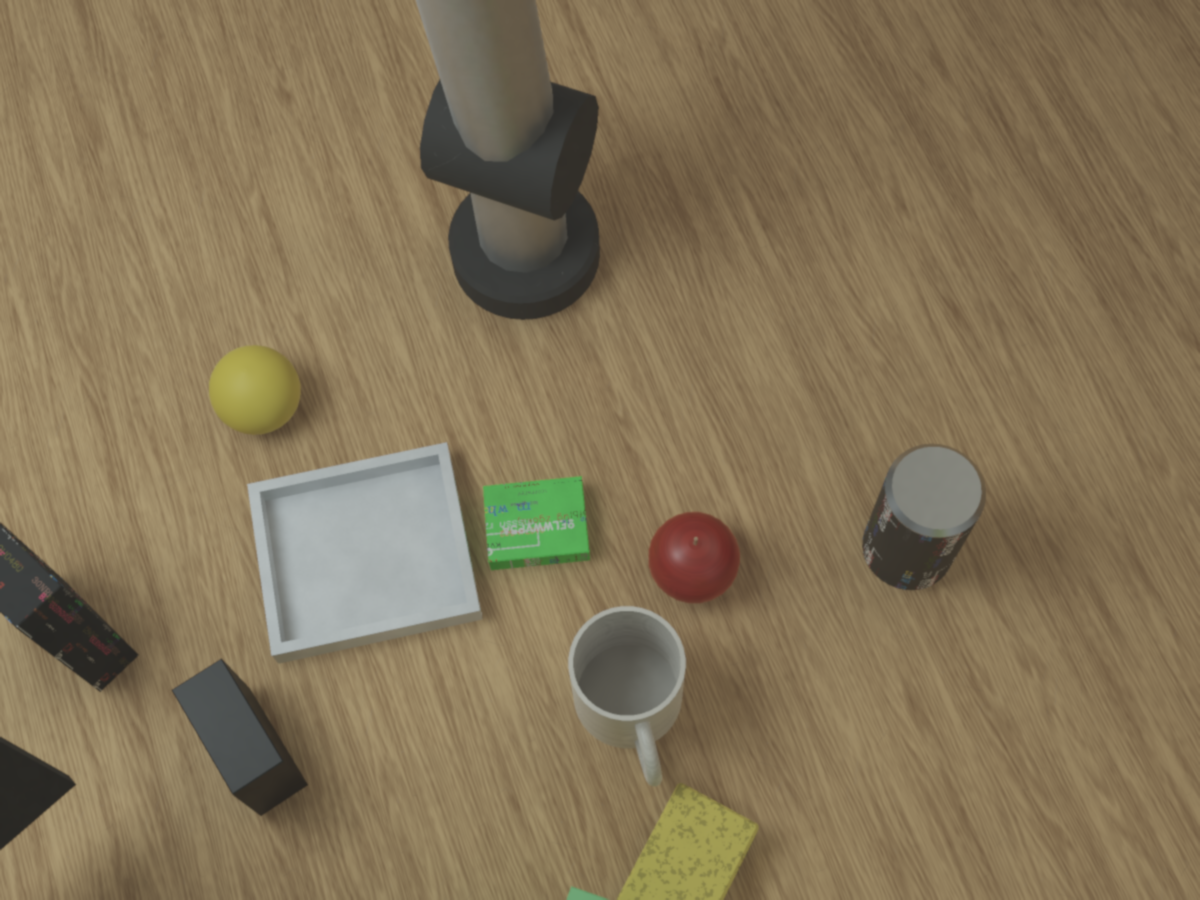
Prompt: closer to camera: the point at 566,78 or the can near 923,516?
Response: The can near 923,516 is in front.

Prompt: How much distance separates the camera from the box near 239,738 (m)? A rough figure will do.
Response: Its depth is about 1.00 meters.

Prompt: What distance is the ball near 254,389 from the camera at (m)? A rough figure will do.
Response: Roughly 1.12 meters from the viewpoint.

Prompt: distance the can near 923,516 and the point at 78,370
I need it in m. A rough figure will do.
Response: My estimate is 0.65 meters.

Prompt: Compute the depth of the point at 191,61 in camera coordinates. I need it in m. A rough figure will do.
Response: I'd say 1.31 meters.

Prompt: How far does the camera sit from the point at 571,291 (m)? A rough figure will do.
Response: It's 1.19 meters away.

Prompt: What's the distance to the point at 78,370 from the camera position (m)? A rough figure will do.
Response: Maybe 1.20 meters.

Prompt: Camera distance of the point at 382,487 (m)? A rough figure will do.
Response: Depth: 1.15 meters.

